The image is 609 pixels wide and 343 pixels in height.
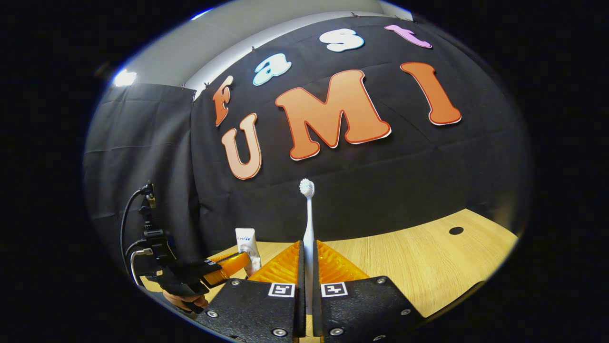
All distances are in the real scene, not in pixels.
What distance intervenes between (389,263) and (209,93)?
1505mm

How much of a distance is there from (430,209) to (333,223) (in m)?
0.369

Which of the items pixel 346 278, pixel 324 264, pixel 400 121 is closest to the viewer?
pixel 346 278

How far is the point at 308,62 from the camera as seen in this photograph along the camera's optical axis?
471 mm

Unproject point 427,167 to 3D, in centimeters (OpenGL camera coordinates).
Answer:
(37.6, 3.2, -36.2)

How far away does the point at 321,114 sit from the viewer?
0.487m

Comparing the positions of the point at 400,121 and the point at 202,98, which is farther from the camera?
the point at 202,98

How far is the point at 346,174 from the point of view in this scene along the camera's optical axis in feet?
1.635

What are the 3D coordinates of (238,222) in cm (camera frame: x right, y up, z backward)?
(-40.5, -30.6, -79.7)

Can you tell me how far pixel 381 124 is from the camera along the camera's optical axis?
404mm

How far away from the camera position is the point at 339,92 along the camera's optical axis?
0.441m

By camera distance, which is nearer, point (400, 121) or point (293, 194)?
point (400, 121)

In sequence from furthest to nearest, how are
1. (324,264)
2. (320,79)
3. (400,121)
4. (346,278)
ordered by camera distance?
(320,79) → (400,121) → (324,264) → (346,278)

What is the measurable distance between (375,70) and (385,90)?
0.106 m

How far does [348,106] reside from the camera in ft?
1.445

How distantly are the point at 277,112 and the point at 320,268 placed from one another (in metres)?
0.627

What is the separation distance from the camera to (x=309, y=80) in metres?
0.483

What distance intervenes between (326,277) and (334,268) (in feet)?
0.047

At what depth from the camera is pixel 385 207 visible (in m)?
0.450

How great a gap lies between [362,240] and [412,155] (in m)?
0.366

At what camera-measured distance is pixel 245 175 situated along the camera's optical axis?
0.739m

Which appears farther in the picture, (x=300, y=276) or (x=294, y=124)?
(x=294, y=124)

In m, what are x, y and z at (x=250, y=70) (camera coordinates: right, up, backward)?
(-0.325, 0.694, -0.625)
